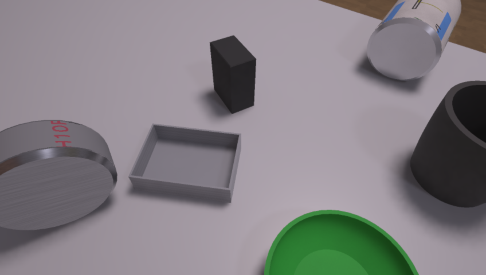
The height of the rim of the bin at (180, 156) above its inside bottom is 2.0 cm.
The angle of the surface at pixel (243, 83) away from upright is 0°.
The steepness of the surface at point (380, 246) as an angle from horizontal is 58°.
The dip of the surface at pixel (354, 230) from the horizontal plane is 57°.
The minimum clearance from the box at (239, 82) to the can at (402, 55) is 14.6 cm.
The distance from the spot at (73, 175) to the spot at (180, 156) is 9.5 cm.
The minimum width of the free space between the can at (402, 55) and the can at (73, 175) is 29.2 cm.
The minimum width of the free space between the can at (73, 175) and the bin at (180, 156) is 0.9 cm.
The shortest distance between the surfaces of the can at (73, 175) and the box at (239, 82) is 12.0 cm.
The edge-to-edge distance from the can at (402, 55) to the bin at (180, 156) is 18.9 cm.
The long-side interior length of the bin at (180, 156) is 8.0 cm.
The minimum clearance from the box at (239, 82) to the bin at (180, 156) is 4.2 cm.
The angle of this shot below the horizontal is 51°.
